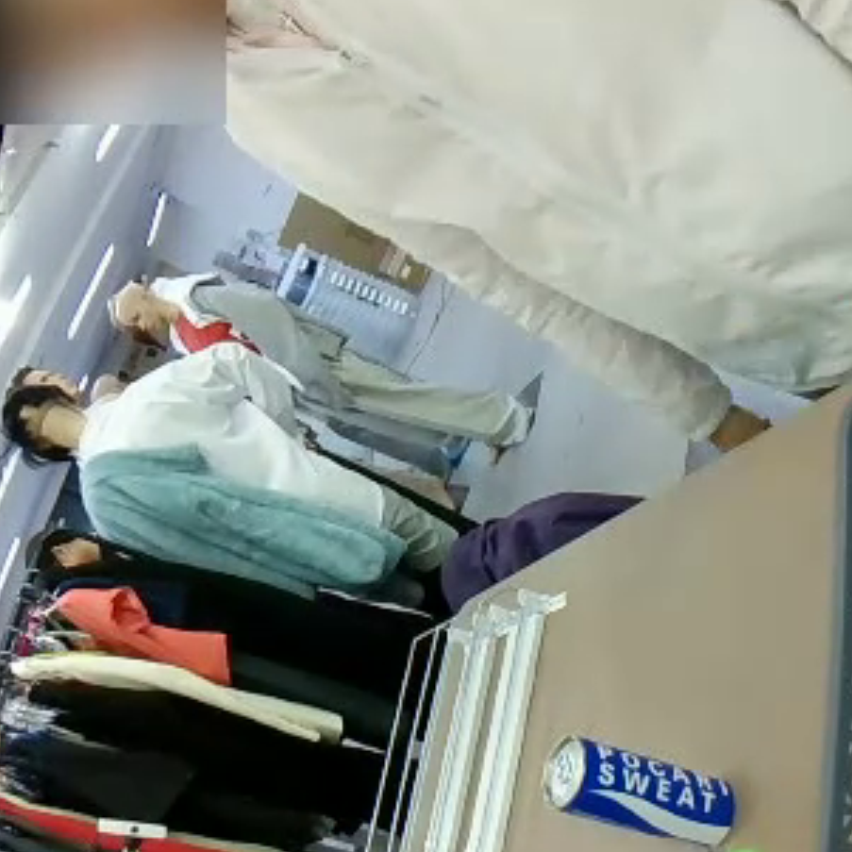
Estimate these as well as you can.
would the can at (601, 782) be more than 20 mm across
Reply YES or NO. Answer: YES
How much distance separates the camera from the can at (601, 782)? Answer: Roughly 649 mm from the viewpoint.
